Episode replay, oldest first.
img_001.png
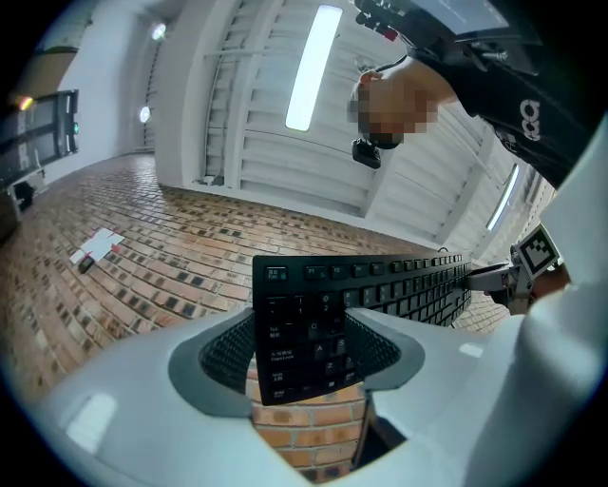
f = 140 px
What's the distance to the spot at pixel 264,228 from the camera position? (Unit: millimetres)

896 mm.

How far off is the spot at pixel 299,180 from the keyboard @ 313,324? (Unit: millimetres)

1615 mm.

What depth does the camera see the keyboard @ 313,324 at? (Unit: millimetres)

91 mm.

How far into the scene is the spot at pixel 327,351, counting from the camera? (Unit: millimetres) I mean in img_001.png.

90 mm.

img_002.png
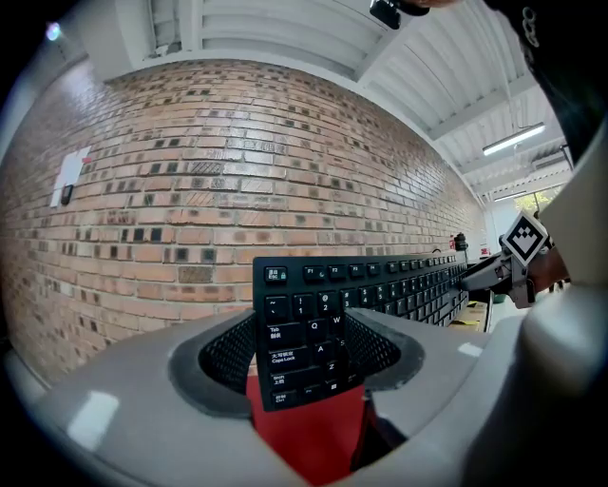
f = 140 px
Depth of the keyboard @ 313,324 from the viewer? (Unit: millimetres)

92 mm.

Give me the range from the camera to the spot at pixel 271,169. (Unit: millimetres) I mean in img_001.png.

1469 mm.

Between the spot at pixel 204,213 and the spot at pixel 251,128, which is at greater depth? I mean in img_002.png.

The spot at pixel 251,128.

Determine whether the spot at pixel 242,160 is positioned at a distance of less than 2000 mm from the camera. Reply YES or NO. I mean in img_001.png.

YES.

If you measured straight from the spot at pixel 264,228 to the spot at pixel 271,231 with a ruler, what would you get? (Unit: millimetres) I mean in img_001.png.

48 mm.

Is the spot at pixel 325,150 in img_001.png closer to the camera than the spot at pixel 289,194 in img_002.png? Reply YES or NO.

NO.

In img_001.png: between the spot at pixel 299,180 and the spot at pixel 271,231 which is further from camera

The spot at pixel 299,180.

